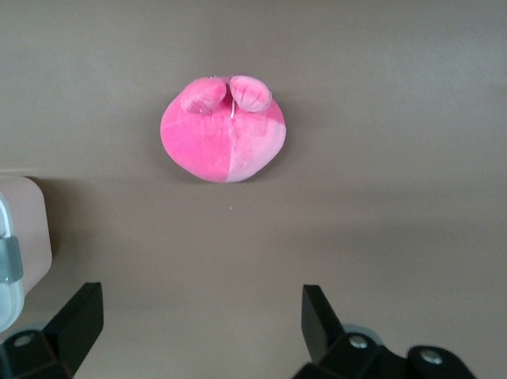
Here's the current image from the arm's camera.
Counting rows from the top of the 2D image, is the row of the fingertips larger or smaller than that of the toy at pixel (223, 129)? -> Larger.
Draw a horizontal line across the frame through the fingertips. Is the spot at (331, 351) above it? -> No.
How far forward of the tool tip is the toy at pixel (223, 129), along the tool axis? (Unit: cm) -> 30.0 cm.
